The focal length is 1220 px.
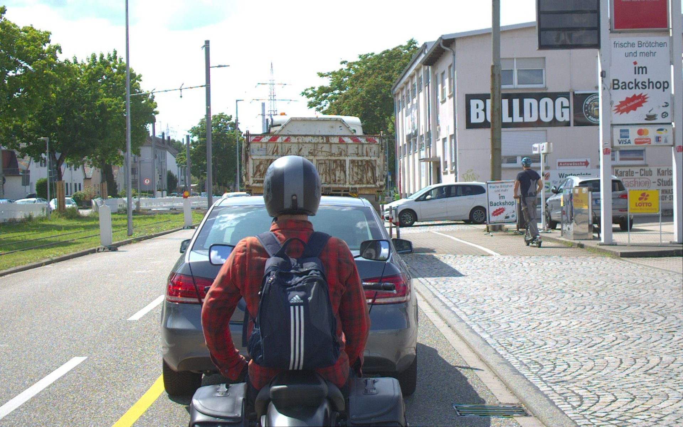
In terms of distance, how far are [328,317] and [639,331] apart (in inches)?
322

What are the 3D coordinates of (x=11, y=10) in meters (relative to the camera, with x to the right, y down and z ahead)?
(-16.59, -9.99, 61.66)

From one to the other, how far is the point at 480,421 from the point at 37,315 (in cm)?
833

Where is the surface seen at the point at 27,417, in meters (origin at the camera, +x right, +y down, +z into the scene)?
(-2.11, 1.40, 8.24)

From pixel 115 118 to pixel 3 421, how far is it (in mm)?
67846

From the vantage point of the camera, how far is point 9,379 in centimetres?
997

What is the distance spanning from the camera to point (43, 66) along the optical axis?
57.7 m

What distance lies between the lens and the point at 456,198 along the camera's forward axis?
46371 mm

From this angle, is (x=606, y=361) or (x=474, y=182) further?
(x=474, y=182)

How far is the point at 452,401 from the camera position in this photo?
8.96 metres

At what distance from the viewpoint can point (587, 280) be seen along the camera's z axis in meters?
18.2

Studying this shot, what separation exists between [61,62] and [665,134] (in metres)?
39.4

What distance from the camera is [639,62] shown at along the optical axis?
25550 mm

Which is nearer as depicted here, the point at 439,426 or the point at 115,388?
the point at 439,426

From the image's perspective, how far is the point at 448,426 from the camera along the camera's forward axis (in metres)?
7.98

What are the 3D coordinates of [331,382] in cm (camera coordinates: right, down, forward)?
(-3, 67, 478)

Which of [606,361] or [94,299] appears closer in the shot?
[606,361]

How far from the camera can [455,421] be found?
816 centimetres

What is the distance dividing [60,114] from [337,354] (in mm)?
69326

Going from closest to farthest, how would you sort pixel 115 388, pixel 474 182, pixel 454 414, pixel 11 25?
pixel 454 414
pixel 115 388
pixel 474 182
pixel 11 25

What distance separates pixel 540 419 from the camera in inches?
327

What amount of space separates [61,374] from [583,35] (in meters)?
17.7

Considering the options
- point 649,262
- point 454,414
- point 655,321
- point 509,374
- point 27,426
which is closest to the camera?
point 27,426
